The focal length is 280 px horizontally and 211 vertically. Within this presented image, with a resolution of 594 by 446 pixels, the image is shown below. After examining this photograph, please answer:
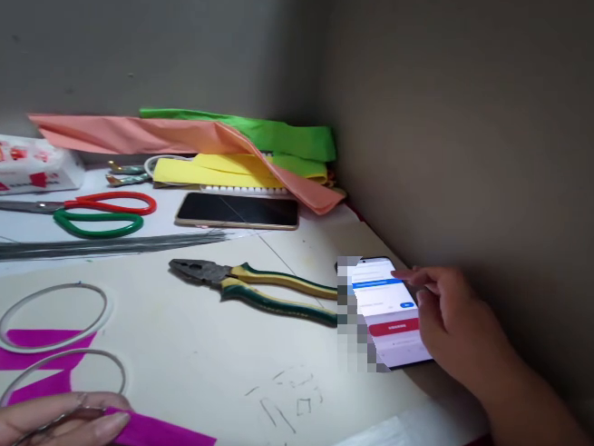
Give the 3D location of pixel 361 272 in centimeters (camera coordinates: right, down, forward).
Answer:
(7.8, 8.0, 32.7)

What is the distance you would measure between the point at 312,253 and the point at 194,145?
33.4 cm

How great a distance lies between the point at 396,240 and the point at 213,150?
0.368 meters

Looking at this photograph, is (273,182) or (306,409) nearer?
(306,409)

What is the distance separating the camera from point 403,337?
266mm

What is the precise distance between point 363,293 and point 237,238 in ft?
0.613

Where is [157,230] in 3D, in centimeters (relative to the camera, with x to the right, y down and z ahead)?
(-18.4, 1.5, 39.2)

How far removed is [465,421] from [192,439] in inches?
8.59

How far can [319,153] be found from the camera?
467 mm

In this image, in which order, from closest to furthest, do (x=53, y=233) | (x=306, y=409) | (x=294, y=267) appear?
(x=306, y=409), (x=294, y=267), (x=53, y=233)

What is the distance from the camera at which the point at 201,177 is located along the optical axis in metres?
0.476

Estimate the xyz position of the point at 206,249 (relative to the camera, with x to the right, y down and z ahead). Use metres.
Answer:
(-0.112, 0.047, 0.364)

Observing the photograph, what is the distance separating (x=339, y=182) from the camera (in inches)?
19.51

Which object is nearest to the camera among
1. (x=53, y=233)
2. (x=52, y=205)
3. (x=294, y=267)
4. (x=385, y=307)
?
(x=385, y=307)

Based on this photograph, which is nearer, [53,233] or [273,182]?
[53,233]

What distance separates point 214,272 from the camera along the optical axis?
1.007ft

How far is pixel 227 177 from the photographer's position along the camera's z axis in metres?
0.482

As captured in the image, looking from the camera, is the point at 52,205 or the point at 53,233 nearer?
the point at 53,233

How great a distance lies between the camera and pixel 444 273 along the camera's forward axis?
0.749ft

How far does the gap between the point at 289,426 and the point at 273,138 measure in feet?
1.734

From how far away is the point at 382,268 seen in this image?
33.7 cm

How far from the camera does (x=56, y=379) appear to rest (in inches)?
9.08

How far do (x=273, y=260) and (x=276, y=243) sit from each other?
36 mm
